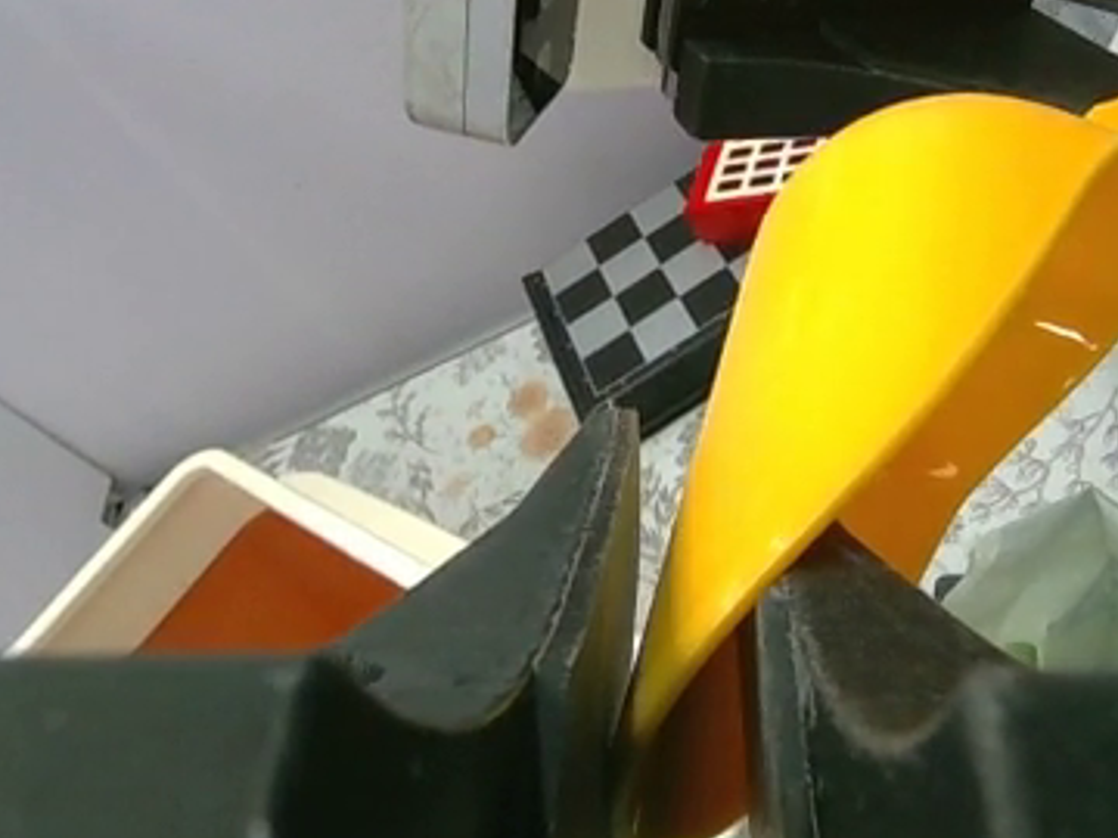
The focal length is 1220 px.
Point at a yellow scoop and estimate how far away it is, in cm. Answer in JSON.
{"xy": [951, 265], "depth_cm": 12.4}
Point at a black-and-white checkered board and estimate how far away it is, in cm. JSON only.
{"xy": [635, 305], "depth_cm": 76.1}
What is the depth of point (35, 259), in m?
0.824
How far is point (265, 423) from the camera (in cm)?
95.5
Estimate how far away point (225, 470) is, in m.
0.610
